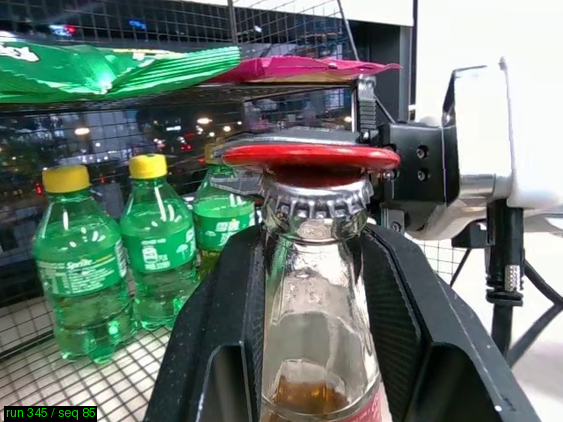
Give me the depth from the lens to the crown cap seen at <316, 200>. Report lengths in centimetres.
8 cm
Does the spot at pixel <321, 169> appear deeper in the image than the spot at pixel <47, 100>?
No
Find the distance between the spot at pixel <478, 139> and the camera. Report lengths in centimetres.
11 cm
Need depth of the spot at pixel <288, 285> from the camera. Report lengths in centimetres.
10 cm
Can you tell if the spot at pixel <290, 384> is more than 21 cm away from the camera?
No
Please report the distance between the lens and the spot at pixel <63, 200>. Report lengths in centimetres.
26 cm
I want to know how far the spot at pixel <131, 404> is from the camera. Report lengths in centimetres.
24 cm
